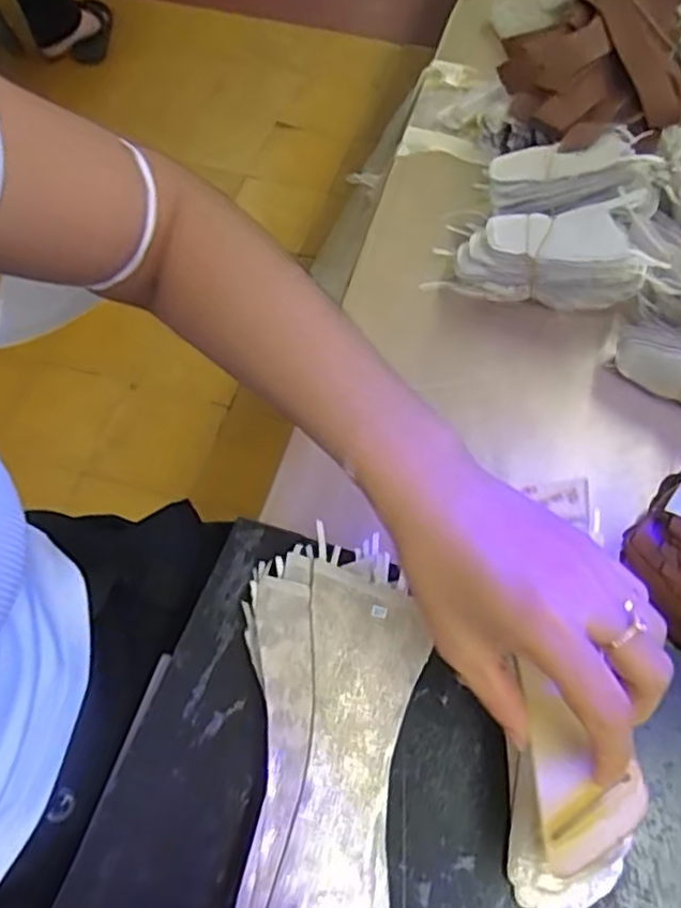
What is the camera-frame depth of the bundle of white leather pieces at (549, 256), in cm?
49.7
